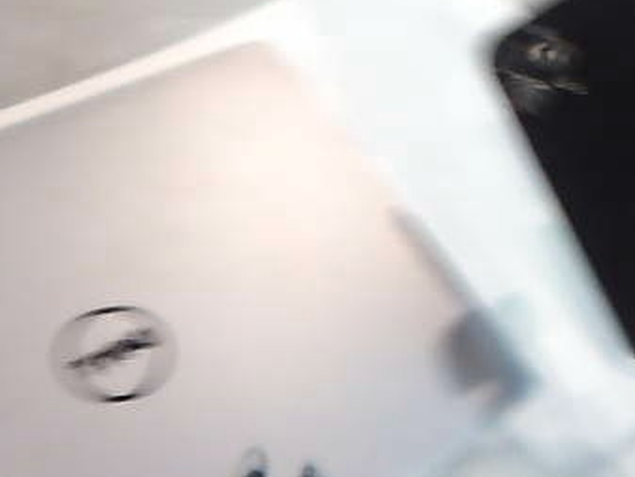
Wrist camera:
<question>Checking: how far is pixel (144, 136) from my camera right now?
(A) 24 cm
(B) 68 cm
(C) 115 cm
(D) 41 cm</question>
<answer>(D) 41 cm</answer>
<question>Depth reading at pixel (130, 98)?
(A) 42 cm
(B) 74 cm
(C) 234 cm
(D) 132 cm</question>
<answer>(A) 42 cm</answer>
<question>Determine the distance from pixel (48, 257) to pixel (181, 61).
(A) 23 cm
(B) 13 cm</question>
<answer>(B) 13 cm</answer>
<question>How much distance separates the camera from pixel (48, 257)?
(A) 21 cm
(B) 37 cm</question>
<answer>(B) 37 cm</answer>
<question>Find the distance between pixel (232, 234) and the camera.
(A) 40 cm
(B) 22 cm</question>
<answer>(A) 40 cm</answer>
